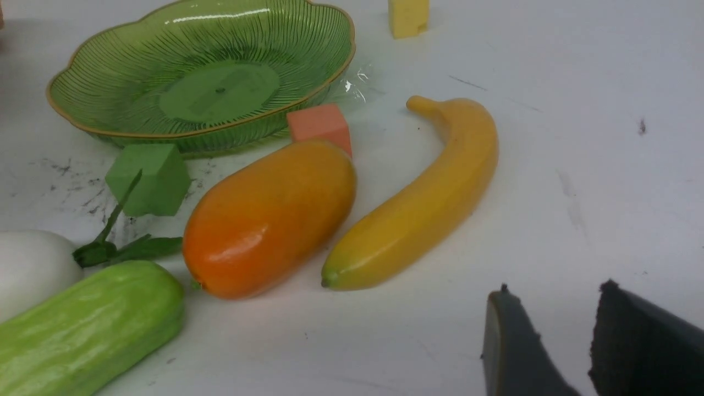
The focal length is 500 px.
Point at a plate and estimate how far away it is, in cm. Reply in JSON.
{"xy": [138, 117], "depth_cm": 41.4}
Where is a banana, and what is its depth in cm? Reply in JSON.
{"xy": [423, 204], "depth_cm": 27.5}
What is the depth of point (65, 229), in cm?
32.8
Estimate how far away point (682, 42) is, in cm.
43.8
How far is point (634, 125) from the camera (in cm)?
35.6
